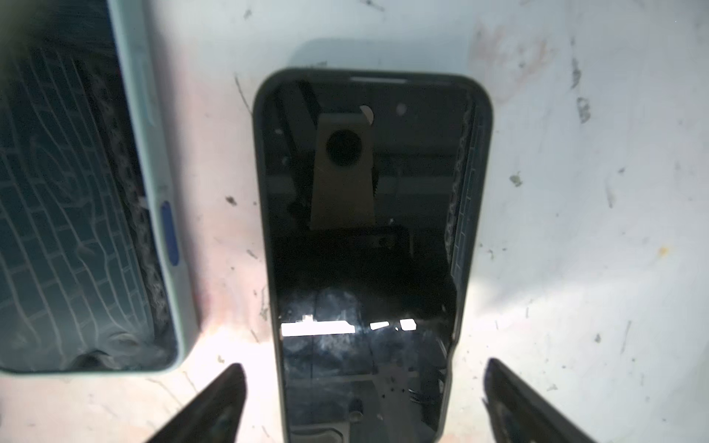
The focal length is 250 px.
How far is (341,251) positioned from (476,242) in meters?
0.057

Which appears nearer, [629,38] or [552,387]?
[629,38]

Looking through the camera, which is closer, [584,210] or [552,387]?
[584,210]

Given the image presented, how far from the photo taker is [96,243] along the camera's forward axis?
0.083 meters

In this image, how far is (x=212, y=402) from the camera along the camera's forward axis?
2.91 inches

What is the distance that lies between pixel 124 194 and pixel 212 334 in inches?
2.34

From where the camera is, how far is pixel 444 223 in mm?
95

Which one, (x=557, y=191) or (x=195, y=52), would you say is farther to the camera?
(x=557, y=191)

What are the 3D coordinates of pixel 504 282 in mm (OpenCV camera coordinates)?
(64, 21, 111)

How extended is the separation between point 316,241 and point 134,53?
72mm

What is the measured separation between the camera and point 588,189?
10.3 centimetres

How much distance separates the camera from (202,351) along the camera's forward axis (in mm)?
108

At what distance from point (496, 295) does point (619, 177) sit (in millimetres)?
66

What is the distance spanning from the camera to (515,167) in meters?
0.098

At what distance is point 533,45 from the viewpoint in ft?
0.286

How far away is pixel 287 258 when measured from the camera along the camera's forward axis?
0.305 feet

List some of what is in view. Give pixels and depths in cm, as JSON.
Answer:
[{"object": "glossy black-screened phone", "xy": [368, 249], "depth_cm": 9.6}]

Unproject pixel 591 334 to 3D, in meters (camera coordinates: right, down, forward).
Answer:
(0.113, 0.047, 0.123)
